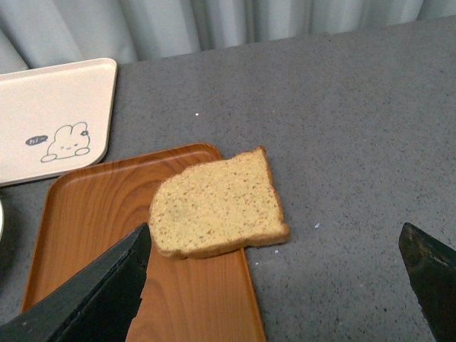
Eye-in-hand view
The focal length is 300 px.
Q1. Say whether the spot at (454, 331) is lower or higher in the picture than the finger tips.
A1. Lower.

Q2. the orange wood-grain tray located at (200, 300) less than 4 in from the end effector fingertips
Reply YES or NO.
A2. NO.

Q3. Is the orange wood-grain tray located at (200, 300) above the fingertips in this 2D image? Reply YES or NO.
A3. NO.

